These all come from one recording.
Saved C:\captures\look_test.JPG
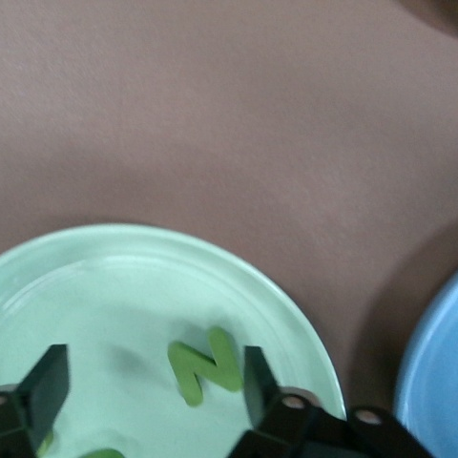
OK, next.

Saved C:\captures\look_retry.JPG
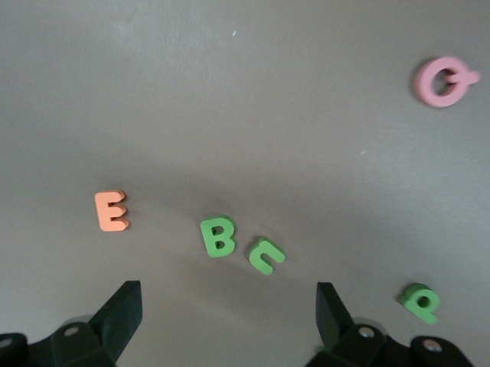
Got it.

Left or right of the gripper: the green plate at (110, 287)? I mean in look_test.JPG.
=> left
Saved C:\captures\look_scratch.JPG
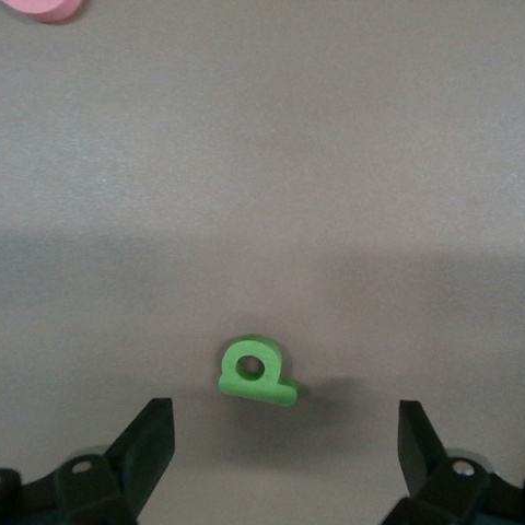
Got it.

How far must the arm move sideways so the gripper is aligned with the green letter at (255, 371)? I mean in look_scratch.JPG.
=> 14 mm left
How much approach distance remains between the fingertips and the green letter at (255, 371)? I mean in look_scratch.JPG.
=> about 16 mm
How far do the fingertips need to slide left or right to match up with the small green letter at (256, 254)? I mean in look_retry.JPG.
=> 18 mm right
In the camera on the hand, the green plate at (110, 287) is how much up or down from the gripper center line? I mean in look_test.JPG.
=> 35 mm up
